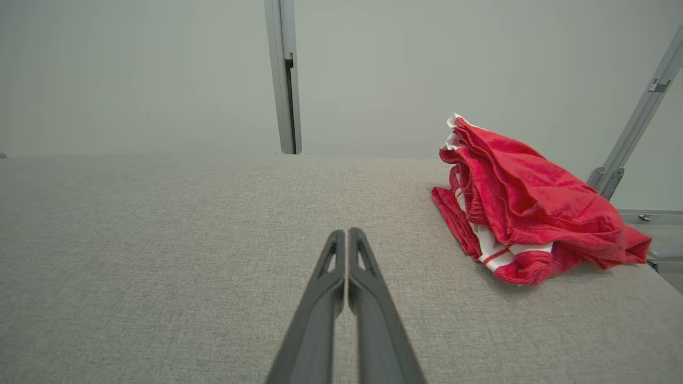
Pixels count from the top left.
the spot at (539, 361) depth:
0.18 meters
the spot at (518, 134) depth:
0.77 meters
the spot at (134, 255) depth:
0.23 meters
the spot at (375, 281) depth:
0.08 meters
